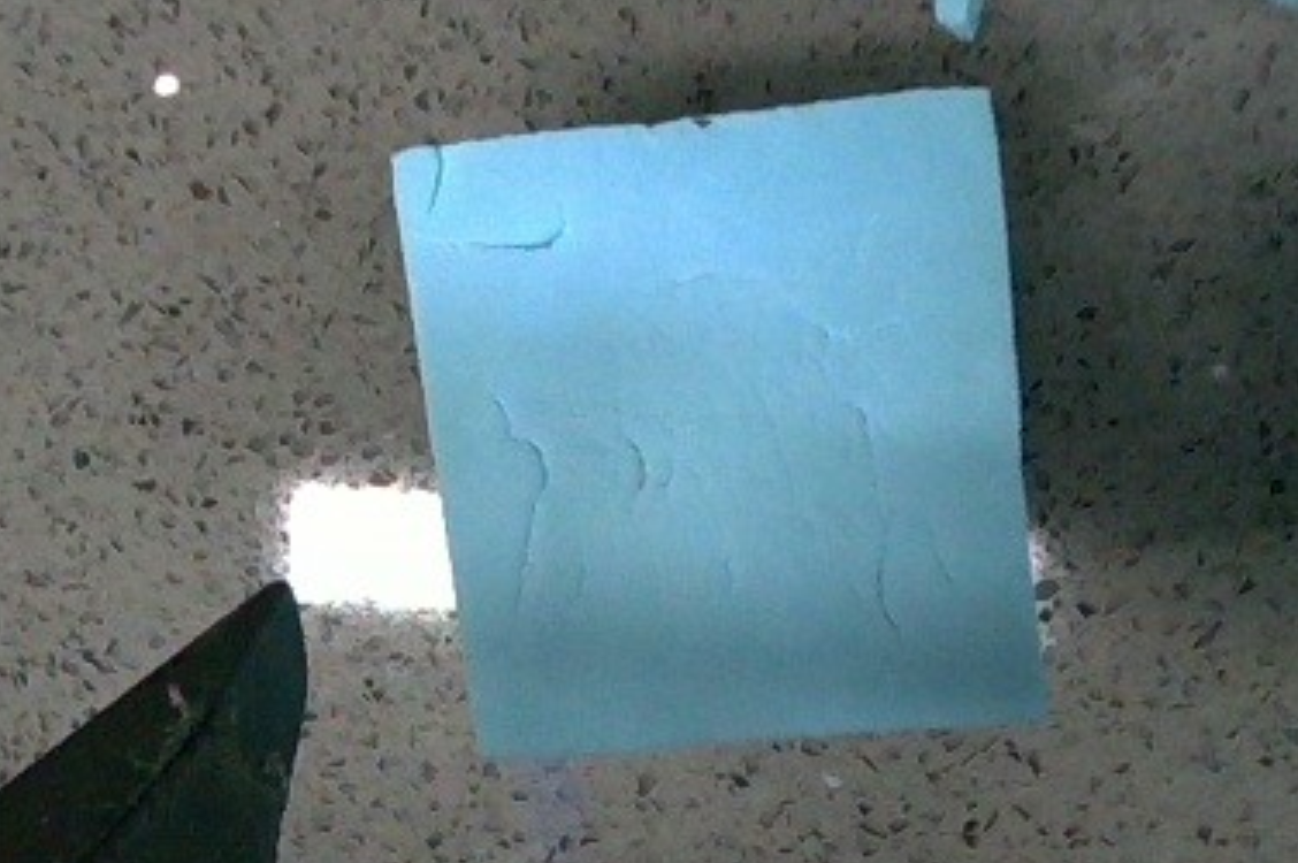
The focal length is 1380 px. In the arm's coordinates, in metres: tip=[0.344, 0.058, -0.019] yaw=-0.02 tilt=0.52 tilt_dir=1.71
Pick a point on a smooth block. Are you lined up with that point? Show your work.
Smooth block: pixel (719, 340)
Going straight down, the gripper lands at: (843, 551)
Offset right in the image ≈ -0.012 m
Offset up in the image ≈ 0.020 m
Image right, in the arm's axes = (cos(yaw), sin(yaw)) = (cos(-0.02), sin(-0.02)) = (1.000, -0.020)
Image up, in the arm's axes = (-sin(yaw), cos(yaw)) = (0.020, 1.000)
Move = offset right * image right + offset up * image up = -0.012 * (1.000, -0.020) + 0.020 * (0.020, 1.000) = (-0.012, 0.020) m
Target = tip + move = (0.344, 0.058) + (-0.012, 0.020) = (0.332, 0.078) m
Length of the move = sqrt((-0.012)^2 + 0.020^2) = 0.023 m
Lined up (within 0.02 m)? 0.023 >= 0.02, so no
